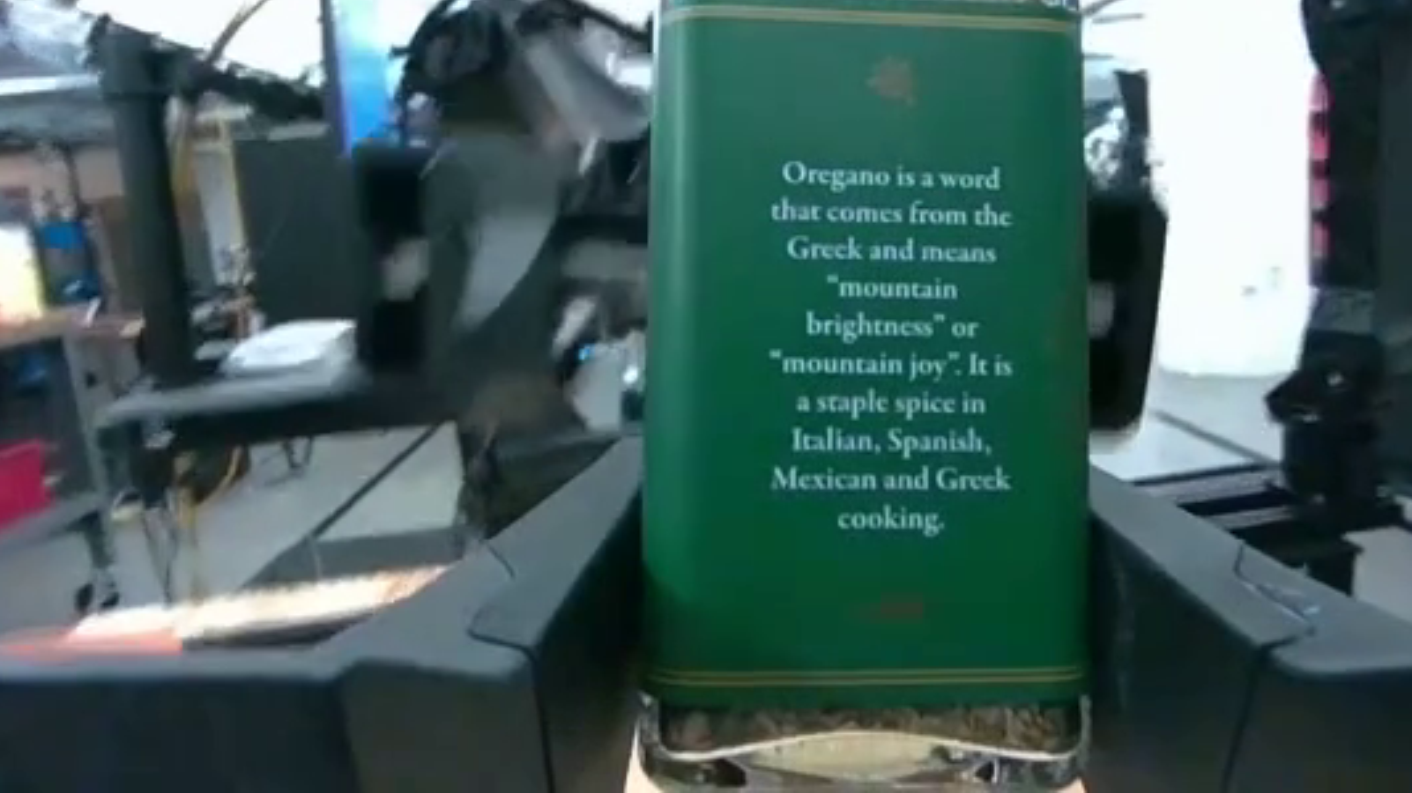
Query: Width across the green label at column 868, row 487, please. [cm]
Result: 4.2
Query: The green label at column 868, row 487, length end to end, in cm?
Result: 6.8
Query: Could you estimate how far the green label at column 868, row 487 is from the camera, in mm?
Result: 81
